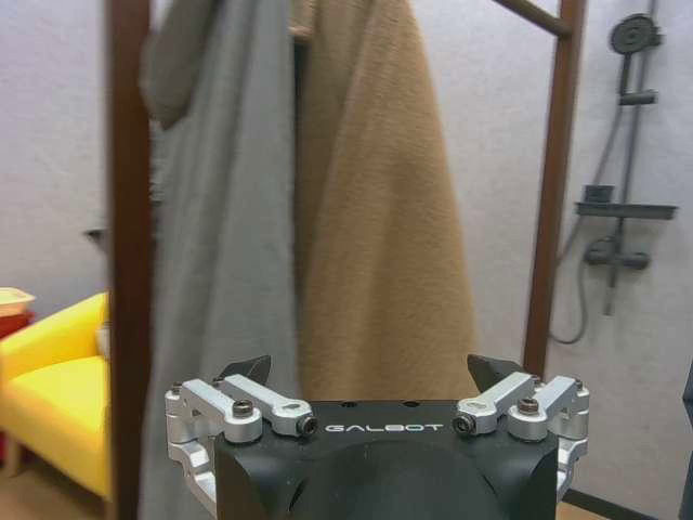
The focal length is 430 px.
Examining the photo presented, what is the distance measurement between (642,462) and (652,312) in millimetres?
529

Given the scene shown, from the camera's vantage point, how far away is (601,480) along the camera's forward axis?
5.078ft

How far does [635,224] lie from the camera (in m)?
1.44

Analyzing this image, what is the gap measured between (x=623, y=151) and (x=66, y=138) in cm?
211.3

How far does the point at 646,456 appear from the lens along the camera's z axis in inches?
57.99

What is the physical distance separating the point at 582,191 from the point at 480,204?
355 millimetres

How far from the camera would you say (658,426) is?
1450mm

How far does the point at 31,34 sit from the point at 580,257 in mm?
2215

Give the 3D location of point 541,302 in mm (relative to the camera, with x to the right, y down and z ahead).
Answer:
(412, 78, 909)

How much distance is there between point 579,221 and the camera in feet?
4.95

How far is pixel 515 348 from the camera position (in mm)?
1646

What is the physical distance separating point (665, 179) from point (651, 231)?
172 millimetres

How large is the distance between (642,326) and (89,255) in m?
2.19

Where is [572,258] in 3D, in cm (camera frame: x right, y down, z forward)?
(80.5, -2.8, 153.1)

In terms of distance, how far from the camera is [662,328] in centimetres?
142.4

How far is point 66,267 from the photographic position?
71.34 inches

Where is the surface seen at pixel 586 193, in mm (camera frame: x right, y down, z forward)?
(785, -241, 1402)

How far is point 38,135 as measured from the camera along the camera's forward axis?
168.3 cm
